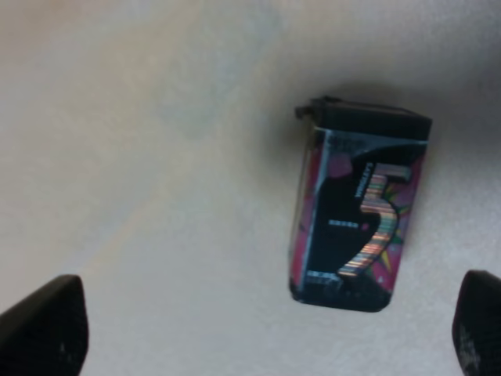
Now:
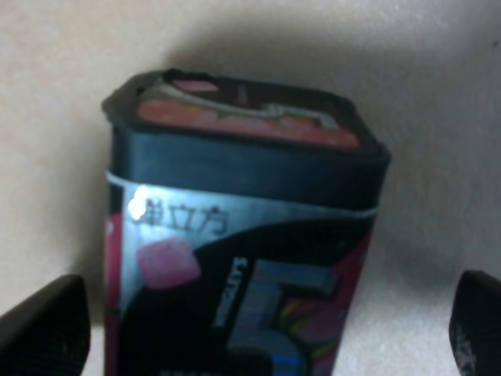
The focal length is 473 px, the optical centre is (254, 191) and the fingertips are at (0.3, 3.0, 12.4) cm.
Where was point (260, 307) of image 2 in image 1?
[376, 187]
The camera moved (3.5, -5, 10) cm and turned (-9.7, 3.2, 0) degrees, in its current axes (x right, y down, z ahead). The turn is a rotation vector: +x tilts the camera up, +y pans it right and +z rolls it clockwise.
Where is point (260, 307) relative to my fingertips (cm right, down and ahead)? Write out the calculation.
Match in image 1: (376, 187)
Lens distortion: small
Without the rotation = (376, 187) rotated by (9.7, -3.2, 0) degrees = (350, 107)
Parallax in y = 107 - 307 = -200 px
Pixels from centre = 107 - 191 = -84 px
Depth = (focal length * move down - pixels from centre * move ahead) / parallax = (473 * (-5) - (-84) * 10) / (-200) = (-2365 - (-840)) / (-200) = -1525 / (-200) = 7.6 cm
Right of the camera = (x - centre x) * depth / focal length = (260 - 254) * 7.6 / 473 = 0.1 cm
Down from the camera = (y - centre y) * depth / focal length = (307 - 191) * 7.6 / 473 = 1.9 cm
From the fingertips = (right, down, depth) - fingertips = (0.1, 1.9, 7.6) - (0.3, 3.0, 12.4) = (-0.2, -1.1, -4.8) cm
Between the fingers? no
